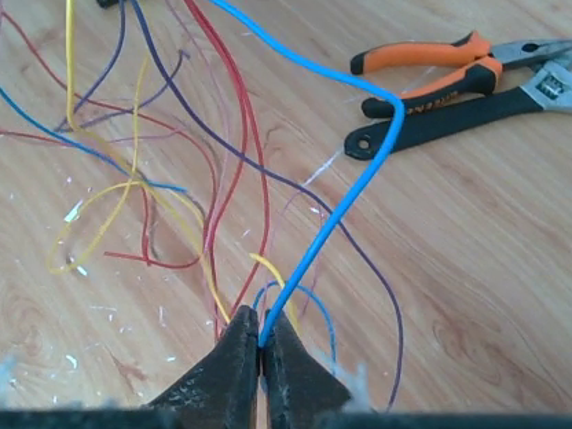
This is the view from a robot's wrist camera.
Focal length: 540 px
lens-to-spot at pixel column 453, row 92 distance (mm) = 369
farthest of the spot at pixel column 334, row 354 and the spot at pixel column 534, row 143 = spot at pixel column 534, row 143
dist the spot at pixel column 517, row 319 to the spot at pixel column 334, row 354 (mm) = 107
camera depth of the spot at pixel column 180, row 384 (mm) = 89
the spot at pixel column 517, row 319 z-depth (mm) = 307
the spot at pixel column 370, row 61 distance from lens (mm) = 388
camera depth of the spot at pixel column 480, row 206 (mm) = 343
